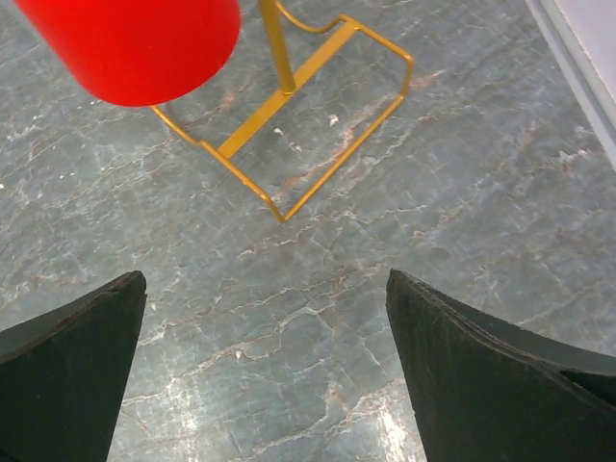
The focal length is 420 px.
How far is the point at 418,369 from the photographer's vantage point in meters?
0.12

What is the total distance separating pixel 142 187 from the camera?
351 millimetres

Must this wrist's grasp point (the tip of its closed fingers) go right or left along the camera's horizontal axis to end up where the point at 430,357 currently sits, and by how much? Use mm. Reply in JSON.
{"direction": "right", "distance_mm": 48}

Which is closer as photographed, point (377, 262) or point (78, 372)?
point (78, 372)

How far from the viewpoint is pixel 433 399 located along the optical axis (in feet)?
0.37

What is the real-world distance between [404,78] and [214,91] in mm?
166

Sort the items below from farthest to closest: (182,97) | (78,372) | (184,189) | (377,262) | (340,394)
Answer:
(182,97) > (184,189) > (377,262) > (340,394) > (78,372)

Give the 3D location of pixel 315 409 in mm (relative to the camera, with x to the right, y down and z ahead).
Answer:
(5, 127, 297)

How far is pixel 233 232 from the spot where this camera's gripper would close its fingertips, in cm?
19.2

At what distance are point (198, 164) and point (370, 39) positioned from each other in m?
0.19

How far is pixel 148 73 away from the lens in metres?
0.15

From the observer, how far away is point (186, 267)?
33.0 cm

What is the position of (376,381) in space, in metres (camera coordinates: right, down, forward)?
(0.048, 0.107, 0.299)

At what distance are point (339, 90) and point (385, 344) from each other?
0.21 m

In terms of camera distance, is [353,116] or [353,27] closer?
[353,27]

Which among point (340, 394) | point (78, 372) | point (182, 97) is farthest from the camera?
point (182, 97)

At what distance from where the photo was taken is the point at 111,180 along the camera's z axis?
0.35 m

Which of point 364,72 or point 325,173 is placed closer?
point 325,173

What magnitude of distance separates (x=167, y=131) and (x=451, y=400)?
1.093ft

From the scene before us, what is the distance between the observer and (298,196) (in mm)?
339

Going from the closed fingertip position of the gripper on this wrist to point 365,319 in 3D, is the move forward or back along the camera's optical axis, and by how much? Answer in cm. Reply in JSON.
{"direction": "forward", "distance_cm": 16.2}

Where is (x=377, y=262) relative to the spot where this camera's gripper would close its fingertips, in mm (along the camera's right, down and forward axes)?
(68, 6, 172)

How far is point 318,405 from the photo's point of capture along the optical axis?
297 mm

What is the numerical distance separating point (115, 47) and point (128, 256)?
0.23m

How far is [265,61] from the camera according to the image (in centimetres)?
37.5

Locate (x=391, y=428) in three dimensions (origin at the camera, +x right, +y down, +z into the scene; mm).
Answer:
(57, 136, 291)

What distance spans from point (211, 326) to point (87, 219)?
0.15 m
